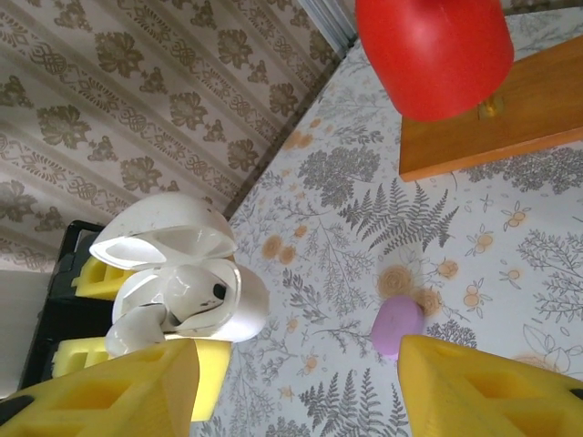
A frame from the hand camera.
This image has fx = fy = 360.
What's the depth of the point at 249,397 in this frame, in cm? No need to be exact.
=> 43 cm
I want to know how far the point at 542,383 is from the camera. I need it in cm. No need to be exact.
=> 6 cm
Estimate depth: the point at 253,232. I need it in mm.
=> 593 mm
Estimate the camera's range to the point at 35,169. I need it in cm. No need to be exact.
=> 54 cm
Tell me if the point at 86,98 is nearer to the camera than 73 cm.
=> yes
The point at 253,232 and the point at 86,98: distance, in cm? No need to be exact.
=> 33 cm
